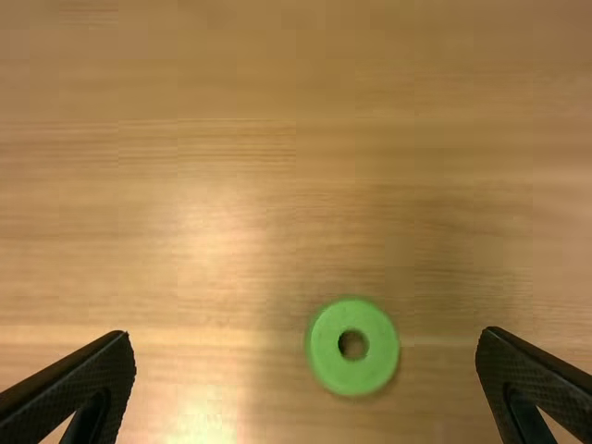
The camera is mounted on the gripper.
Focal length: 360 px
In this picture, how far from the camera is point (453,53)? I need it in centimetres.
28.8 cm
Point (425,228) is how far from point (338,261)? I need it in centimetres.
6.3 cm
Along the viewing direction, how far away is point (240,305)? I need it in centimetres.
22.1 cm
